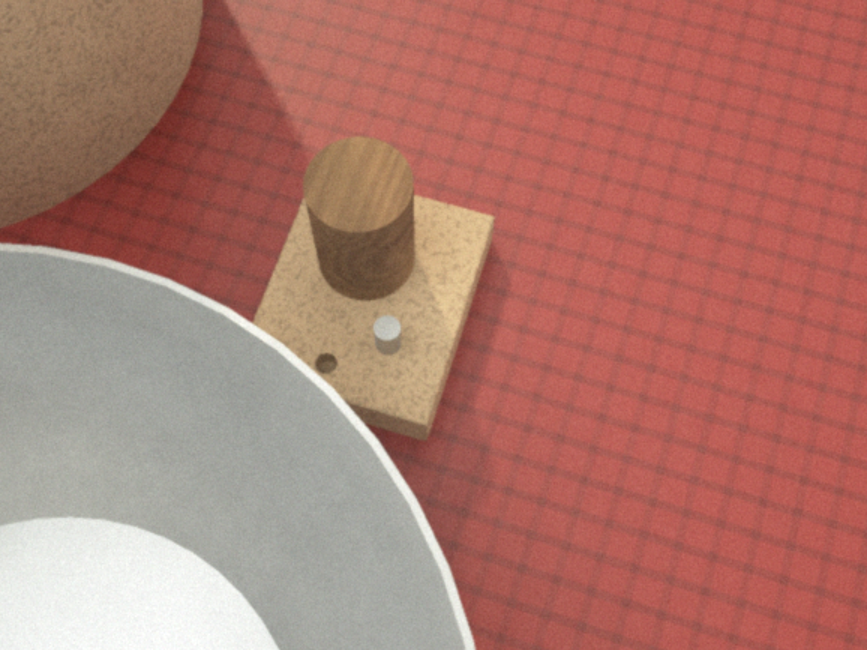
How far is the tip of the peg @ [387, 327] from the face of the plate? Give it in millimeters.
11
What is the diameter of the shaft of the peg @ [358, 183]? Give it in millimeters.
29
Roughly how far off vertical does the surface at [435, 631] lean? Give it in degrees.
14
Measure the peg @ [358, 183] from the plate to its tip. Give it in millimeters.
41
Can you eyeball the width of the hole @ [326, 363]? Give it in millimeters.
6
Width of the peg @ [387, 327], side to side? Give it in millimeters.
7
